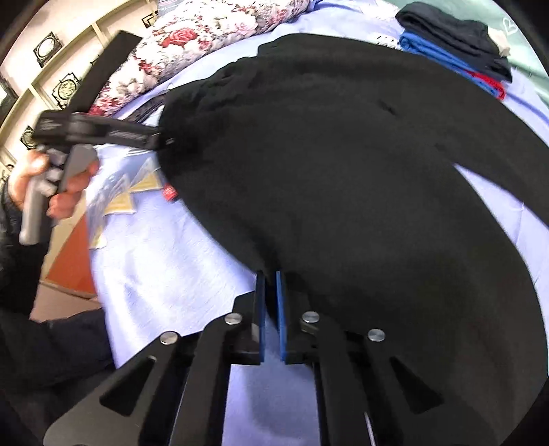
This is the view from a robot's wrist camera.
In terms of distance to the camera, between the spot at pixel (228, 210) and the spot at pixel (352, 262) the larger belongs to the spot at pixel (228, 210).
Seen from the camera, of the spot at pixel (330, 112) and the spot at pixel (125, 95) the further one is the spot at pixel (125, 95).
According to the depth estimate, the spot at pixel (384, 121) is 16 centimeters from the camera.
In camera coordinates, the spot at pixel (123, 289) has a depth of 15 centimeters.
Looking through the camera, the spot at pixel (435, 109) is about 16 centimeters away.
